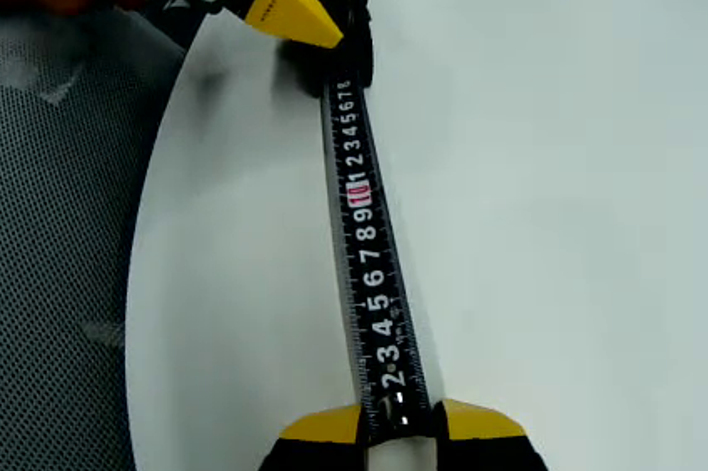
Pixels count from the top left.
Operator: the black tape measure broader than 9.9 millimetres
(yes/no)
Robot: yes
Operator: Guess how far the black tape measure is from the lens. Use millimeters. A rough figure will do. Write numbers in words.
Robot: one hundred twenty-six millimetres
